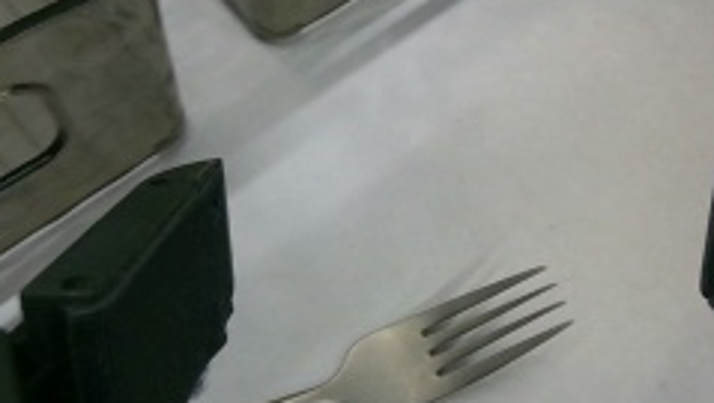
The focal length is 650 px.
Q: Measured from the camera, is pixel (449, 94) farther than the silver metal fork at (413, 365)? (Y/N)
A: Y.
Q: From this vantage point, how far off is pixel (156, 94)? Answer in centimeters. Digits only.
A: 18.0
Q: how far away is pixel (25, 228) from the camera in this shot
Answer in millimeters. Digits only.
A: 185
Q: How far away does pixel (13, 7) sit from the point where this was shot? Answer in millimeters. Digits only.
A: 222
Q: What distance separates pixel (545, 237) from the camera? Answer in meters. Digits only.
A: 0.204
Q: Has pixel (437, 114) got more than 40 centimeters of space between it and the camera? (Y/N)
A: N.
